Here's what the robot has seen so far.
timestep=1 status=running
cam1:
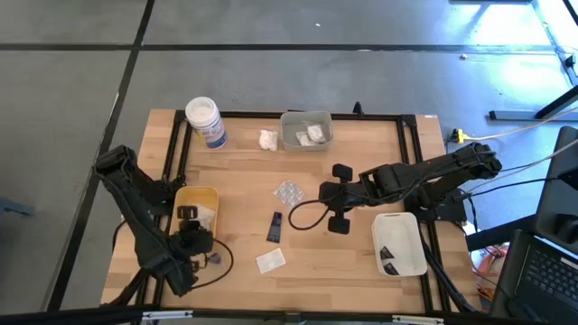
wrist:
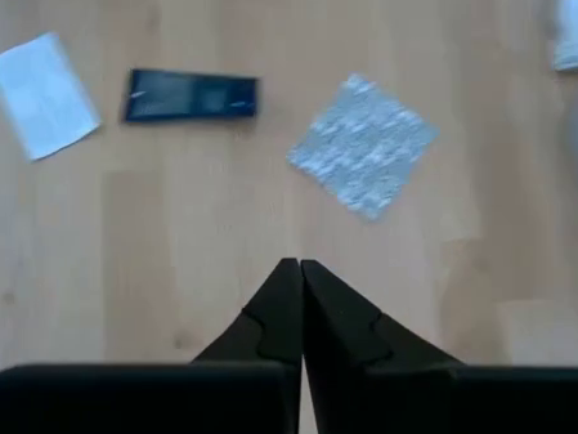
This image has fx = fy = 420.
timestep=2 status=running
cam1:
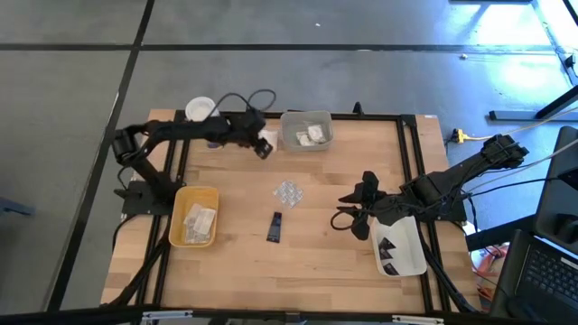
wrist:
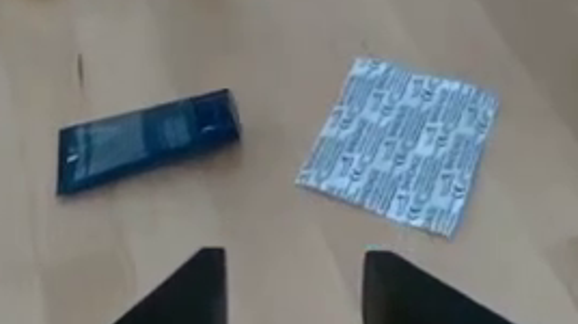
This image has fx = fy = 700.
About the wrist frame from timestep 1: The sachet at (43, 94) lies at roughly 31.4 centimeters from the camera.
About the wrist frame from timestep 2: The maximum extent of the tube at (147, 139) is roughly 10.3 centimeters.
